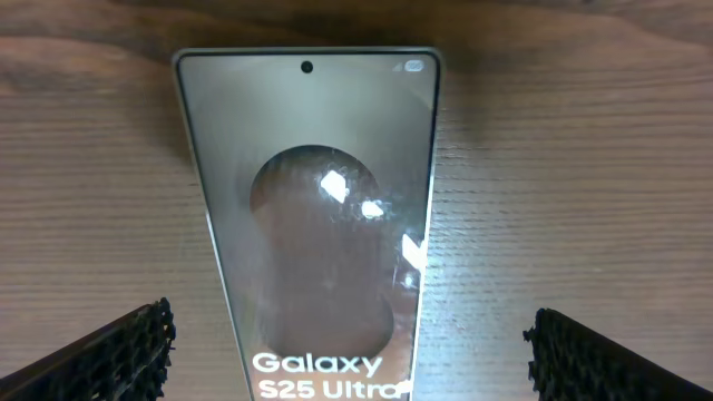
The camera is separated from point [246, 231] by 12.6 centimetres.
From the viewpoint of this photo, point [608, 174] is 13.2 centimetres away.
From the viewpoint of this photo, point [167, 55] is 10.9 centimetres away.
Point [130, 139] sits 12.0 centimetres from the camera.
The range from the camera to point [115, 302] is 15.2 centimetres.
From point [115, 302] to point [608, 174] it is 20.4 centimetres.
